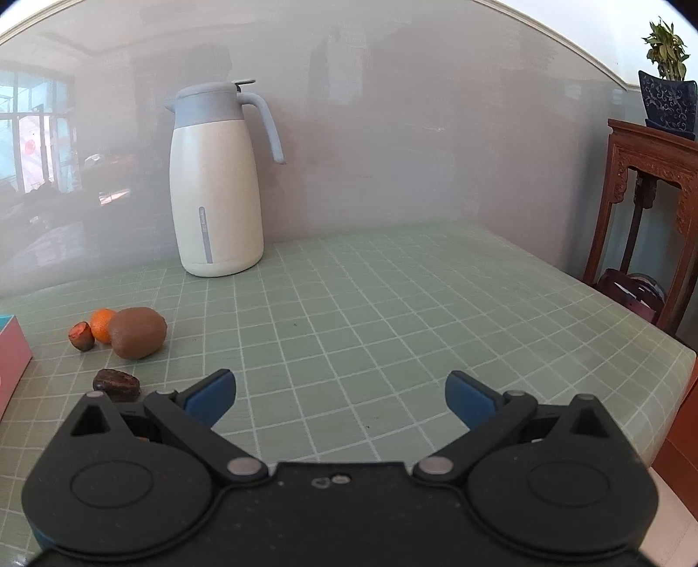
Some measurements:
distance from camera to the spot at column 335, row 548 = 0.04 meters
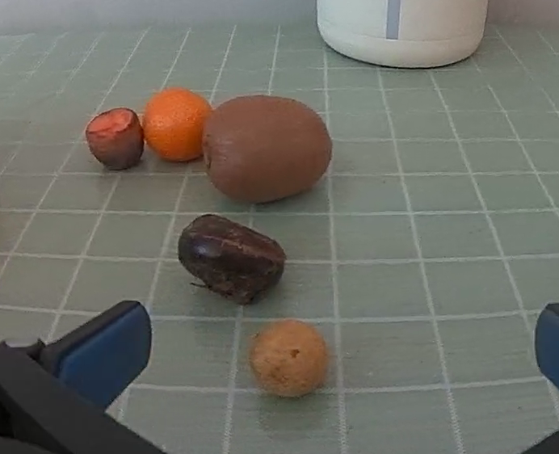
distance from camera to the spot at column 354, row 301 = 0.23 meters
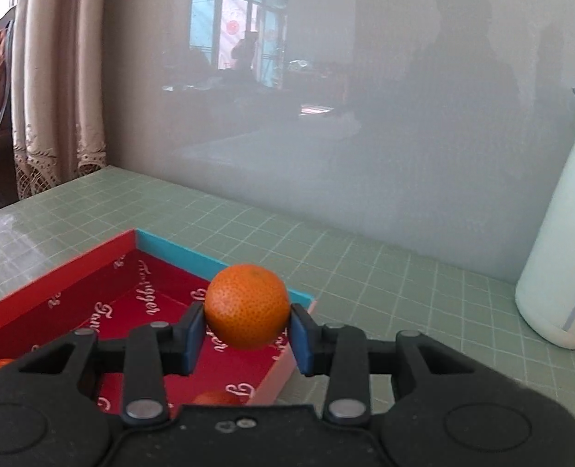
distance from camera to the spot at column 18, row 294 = 0.18 meters
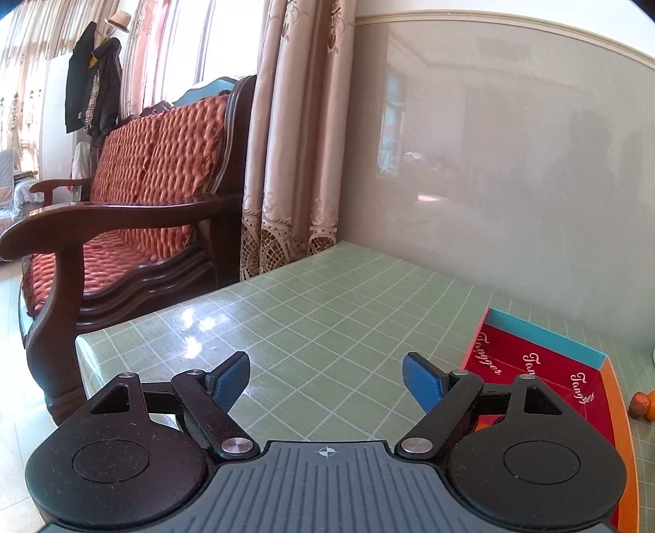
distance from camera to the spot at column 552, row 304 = 0.46 meters
